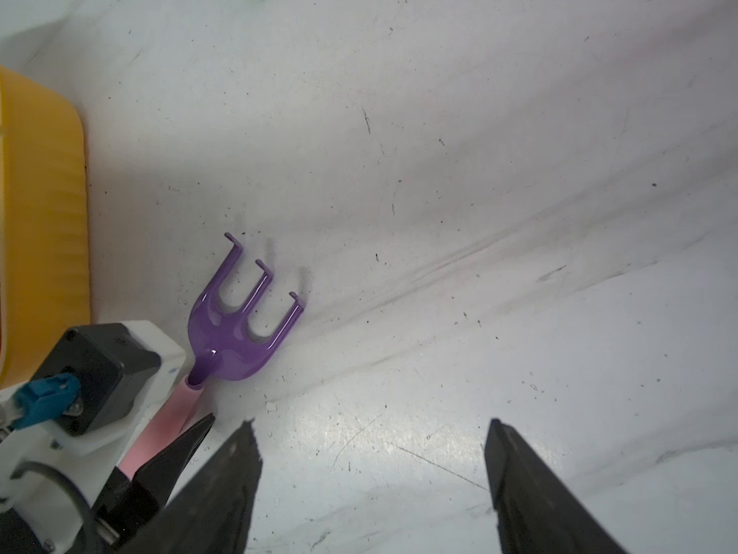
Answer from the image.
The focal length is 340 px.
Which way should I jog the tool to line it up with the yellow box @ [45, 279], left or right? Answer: left
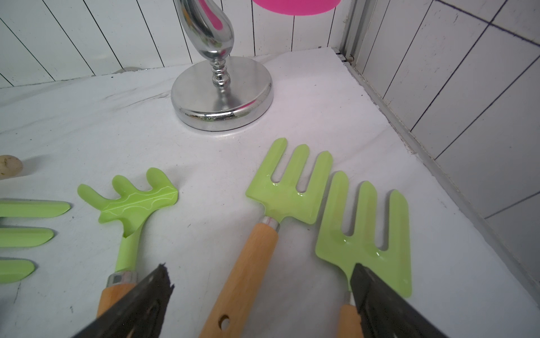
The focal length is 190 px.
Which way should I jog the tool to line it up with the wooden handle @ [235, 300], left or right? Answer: left
